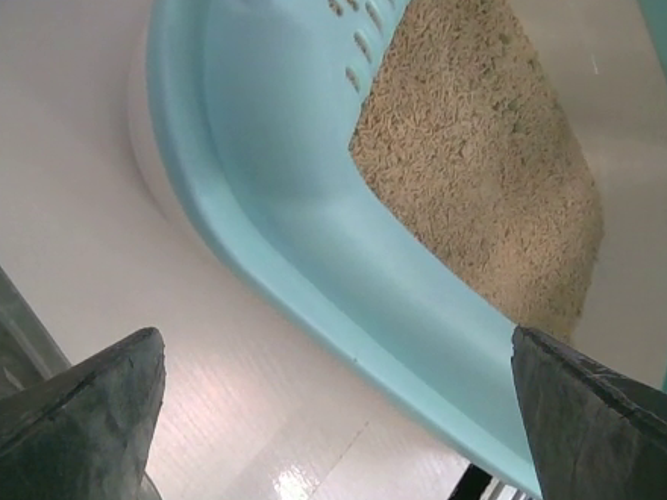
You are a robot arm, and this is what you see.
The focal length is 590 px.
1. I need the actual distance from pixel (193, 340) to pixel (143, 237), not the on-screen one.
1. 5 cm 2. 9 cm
1
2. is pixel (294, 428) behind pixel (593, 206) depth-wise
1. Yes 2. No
2
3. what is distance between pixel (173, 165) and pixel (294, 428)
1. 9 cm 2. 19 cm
2
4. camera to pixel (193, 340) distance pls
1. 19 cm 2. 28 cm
2
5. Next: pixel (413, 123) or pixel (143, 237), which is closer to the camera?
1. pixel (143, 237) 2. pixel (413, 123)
1
